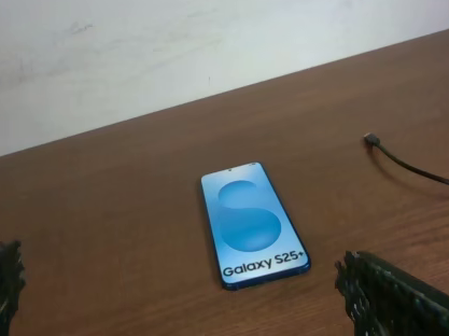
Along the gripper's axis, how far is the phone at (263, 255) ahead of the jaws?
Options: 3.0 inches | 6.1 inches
6.1 inches
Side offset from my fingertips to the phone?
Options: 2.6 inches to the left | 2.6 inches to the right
2.6 inches to the right
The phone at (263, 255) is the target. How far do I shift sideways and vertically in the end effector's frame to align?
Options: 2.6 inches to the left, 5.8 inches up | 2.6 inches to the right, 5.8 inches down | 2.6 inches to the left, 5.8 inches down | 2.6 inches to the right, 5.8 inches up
2.6 inches to the right, 5.8 inches down
